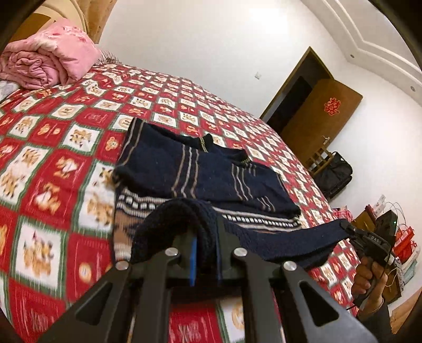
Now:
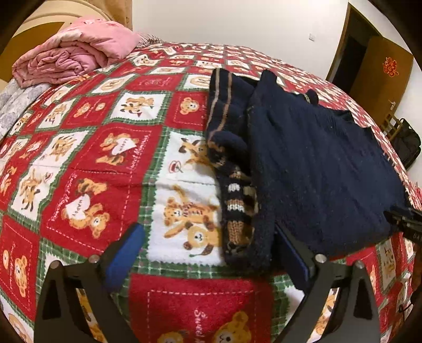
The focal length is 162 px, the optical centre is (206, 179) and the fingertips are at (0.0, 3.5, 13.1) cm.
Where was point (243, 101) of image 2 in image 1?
[146, 144]
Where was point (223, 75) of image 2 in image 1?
[137, 123]
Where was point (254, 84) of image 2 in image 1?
[159, 131]
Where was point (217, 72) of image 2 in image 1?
[134, 121]
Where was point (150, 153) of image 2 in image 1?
[83, 175]
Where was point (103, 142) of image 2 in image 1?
[58, 162]
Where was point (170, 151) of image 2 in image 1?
[94, 175]
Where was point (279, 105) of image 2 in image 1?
[170, 150]
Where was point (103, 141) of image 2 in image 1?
[58, 161]
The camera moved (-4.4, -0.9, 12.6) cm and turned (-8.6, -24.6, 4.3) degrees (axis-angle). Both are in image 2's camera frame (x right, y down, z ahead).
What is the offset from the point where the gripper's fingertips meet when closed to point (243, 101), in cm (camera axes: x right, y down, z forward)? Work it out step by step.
In image 1: (146, 144)
Lens distortion: too large to triangulate
Estimated depth ≈ 19.8 cm
Right of the camera ≈ 5.0 cm
Down from the camera ≈ -10.6 cm
From the fingertips = (right, down, depth) - fingertips = (5.0, -10.6, 19.8) - (0.0, 3.5, 13.1) = (5.0, -14.1, 6.7) cm
Is that point where the fingertips would close? no
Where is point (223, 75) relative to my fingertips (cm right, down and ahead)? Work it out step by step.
In image 1: (137, 123)
Lens distortion: too large to triangulate
Estimated depth ≈ 20.5 cm
Right of the camera ≈ 2.5 cm
Down from the camera ≈ -15.7 cm
From the fingertips = (right, down, depth) - fingertips = (2.5, -15.7, 20.5) - (0.0, 3.5, 13.1) = (2.5, -19.2, 7.4) cm
Is that point where the fingertips would close? no
